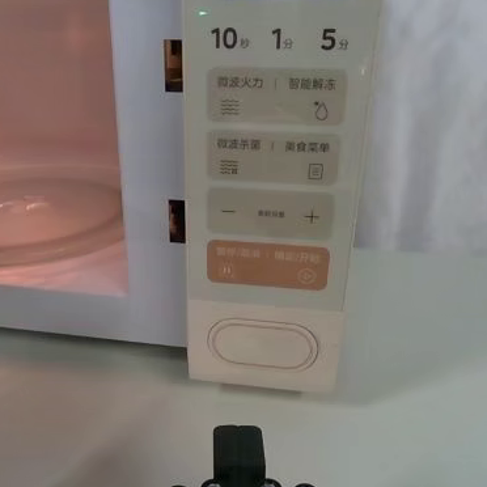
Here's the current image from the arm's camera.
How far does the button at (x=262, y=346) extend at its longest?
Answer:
Looks like 5.7 cm.
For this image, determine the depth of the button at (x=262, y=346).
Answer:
27.0 cm.
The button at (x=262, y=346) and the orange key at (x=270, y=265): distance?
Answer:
About 4.8 cm.
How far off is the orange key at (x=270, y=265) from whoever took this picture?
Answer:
24.9 cm.
